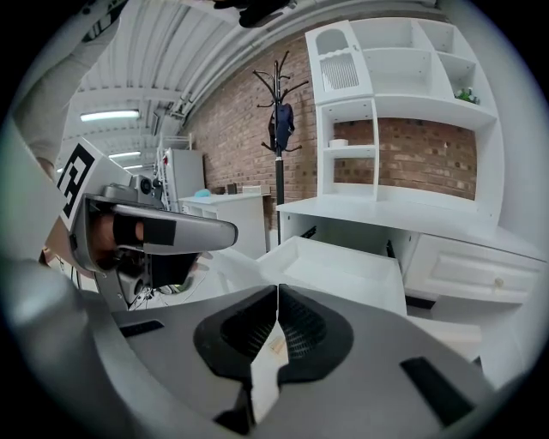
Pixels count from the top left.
What's the distance from my viewpoint to point <254, 106>, in cm? Round it. Leave out the unit.
114

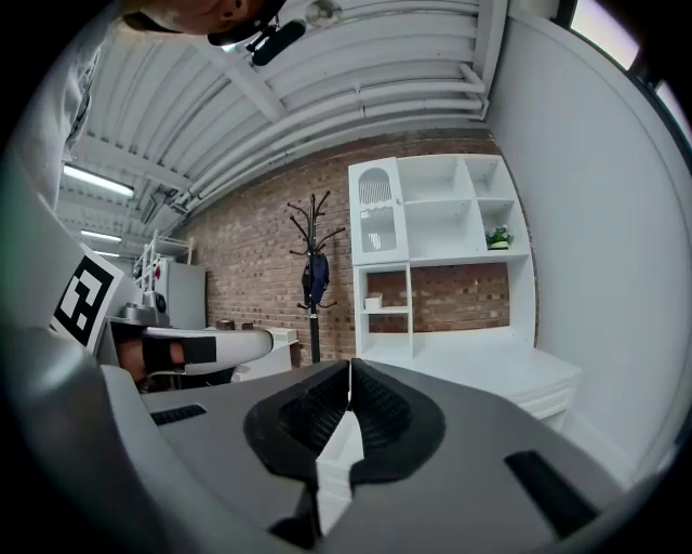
What's the distance from my viewpoint to point <346, 238>, in cm? Round it. Leave out the unit.
127

